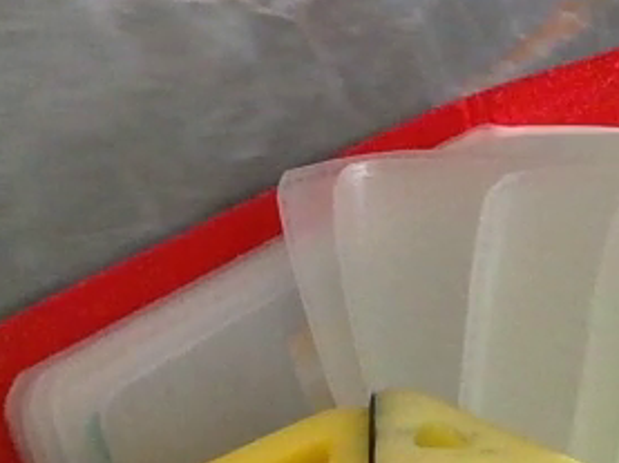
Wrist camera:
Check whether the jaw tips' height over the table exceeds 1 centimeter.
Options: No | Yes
Yes

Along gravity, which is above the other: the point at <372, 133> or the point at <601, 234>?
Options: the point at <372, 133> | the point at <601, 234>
the point at <601, 234>

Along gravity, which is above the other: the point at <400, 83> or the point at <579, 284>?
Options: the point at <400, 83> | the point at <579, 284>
the point at <579, 284>

